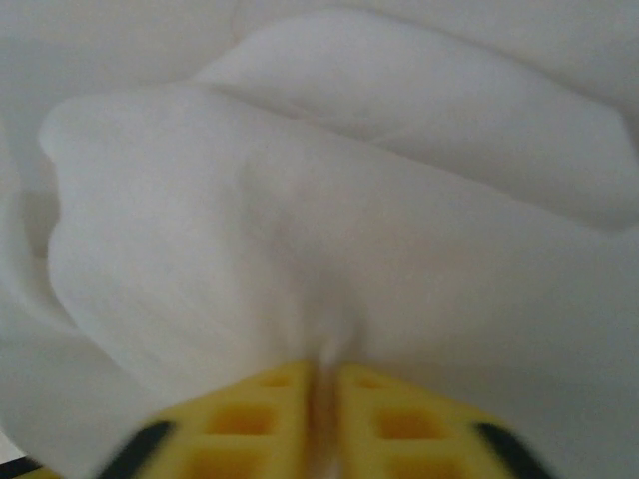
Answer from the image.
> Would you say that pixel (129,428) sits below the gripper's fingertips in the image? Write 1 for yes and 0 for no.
1.
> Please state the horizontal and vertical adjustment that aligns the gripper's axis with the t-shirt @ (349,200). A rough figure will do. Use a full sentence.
You'd move 1cm to the right and 4cm up.
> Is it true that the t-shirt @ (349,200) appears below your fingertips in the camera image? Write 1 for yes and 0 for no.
0.
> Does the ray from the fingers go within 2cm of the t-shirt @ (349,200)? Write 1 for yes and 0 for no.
0
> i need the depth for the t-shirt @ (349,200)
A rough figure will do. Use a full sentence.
The depth of the t-shirt @ (349,200) is 10cm.
